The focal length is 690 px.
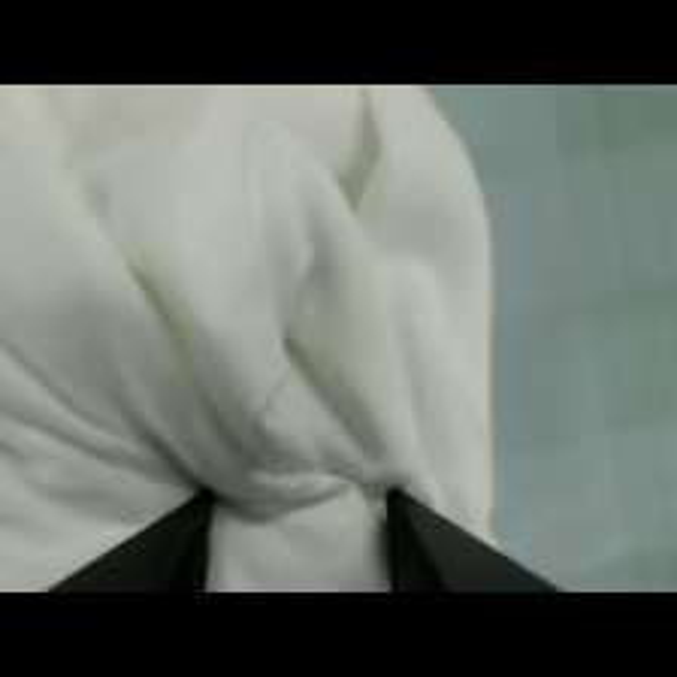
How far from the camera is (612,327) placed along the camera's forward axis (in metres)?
0.211

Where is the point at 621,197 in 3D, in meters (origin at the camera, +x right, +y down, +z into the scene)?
(0.096, -0.053, 0.205)

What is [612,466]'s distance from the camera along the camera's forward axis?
0.716 ft

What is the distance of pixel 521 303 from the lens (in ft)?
0.681

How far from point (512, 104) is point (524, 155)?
0.015 metres

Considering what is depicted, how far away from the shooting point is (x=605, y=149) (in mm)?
202

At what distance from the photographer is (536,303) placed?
0.682 ft

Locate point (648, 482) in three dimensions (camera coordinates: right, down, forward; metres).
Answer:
(0.112, 0.034, 0.220)

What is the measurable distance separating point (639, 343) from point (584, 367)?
1.8 cm

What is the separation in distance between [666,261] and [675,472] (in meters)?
0.067

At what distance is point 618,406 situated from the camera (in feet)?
0.707

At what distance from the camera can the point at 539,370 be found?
0.694 feet

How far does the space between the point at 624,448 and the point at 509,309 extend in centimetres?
5.9

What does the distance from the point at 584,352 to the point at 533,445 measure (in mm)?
33

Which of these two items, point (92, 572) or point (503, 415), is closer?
point (92, 572)

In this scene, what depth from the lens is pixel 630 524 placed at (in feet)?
0.727

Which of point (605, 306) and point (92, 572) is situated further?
point (605, 306)

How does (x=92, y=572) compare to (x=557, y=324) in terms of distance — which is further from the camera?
(x=557, y=324)

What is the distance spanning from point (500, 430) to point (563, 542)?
0.143 ft

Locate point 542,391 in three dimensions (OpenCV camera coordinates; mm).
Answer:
(76, 5, 213)

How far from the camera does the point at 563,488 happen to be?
218 mm
